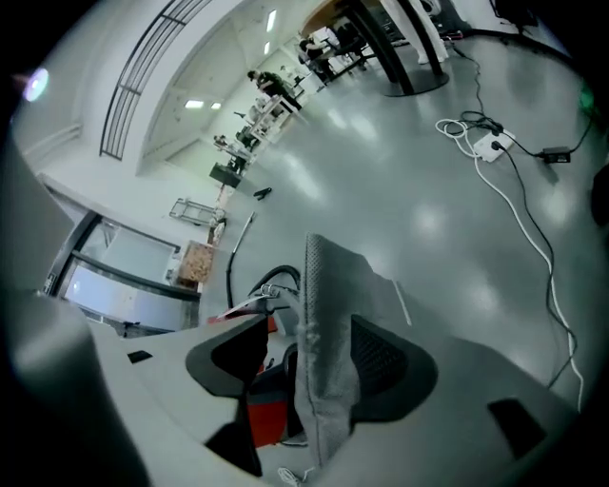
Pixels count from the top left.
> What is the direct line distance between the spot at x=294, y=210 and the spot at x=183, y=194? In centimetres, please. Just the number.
348.8
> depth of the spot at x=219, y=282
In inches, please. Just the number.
62.1
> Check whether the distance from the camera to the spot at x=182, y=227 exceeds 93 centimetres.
yes
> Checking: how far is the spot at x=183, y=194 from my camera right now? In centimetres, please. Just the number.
269.0
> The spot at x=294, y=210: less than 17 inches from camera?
no
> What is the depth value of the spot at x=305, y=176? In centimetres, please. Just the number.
101.0
